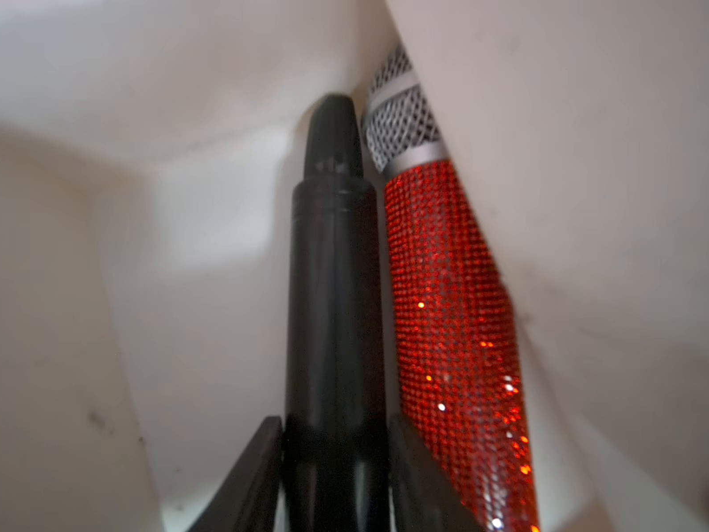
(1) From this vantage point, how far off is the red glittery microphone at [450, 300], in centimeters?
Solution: I'd estimate 9.0 cm.
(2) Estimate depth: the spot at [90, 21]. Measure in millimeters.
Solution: Close to 64 mm.
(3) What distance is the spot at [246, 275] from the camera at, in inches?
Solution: That's 4.8 in.
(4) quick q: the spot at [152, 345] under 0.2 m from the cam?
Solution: yes
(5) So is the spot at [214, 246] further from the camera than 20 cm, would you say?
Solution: no
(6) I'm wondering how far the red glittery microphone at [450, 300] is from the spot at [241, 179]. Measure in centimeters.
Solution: The distance is about 9.4 cm.
